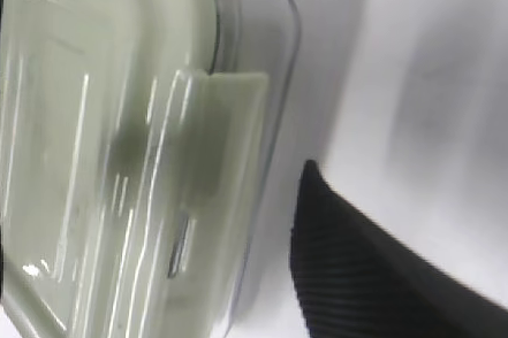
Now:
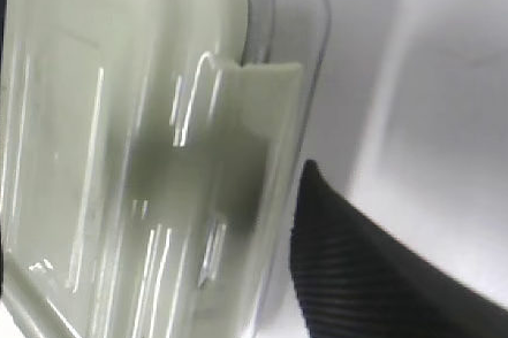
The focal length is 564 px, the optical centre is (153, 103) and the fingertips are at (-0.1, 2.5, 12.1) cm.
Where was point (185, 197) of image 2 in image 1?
[159, 194]
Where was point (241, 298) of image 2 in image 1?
[212, 288]
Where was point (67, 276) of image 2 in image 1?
[53, 268]
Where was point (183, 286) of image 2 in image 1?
[157, 277]
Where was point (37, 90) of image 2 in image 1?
[29, 94]
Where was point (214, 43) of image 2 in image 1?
[185, 53]
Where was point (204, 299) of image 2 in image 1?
[176, 288]
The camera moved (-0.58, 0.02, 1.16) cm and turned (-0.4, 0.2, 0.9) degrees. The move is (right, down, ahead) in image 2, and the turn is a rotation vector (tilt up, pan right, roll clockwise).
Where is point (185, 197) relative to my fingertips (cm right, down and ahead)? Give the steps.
Match in image 1: (159, 194)
Lens distortion: small
Without the rotation = (159, 194) rotated by (0.4, -0.2, -0.9) degrees = (158, 190)
Disparity in x = 158 - 185 = -27 px
Pixels from centre = 158 - 153 = 5 px
Depth = (focal length × move right - pixels from centre × move ahead) / disparity = (564 × (-0.58) - 5 × 1.16) / (-27) = (-327.12 - 5.8) / (-27) = -332.92 / (-27) = 12.3 cm
Right of the camera = (x - centre x) × depth / focal length = (185 - 153) × 12.3 / 564 = 0.7 cm
Down from the camera = (y - centre y) × depth / focal length = (197 - 103) × 12.3 / 564 = 2.1 cm
From the fingertips = (right, down, depth) - fingertips = (0.7, 2.1, 12.3) - (-0.1, 2.5, 12.1) = (0.8, -0.4, 0.2) cm
Between the fingers? yes
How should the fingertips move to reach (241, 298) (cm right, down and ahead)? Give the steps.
Match in image 1: (212, 288)
Lens distortion: small
Without the rotation = (212, 288) rotated by (0.4, -0.2, -0.9) degrees = (213, 283)
Disparity in x = 213 - 241 = -28 px
Pixels from centre = 213 - 153 = 60 px
Depth = (focal length × move right - pixels from centre × move ahead) / disparity = (564 × (-0.58) - 60 × 1.16) / (-28) = (-327.12 - 69.6) / (-28) = -396.72 / (-28) = 14.2 cm
Right of the camera = (x - centre x) × depth / focal length = (241 - 153) × 14.2 / 564 = 2.2 cm
Down from the camera = (y - centre y) × depth / focal length = (298 - 103) × 14.2 / 564 = 4.9 cm
From the fingertips = (right, down, depth) - fingertips = (2.2, 4.9, 14.2) - (-0.1, 2.5, 12.1) = (2.3, 2.4, 2.1) cm
Between the fingers? no
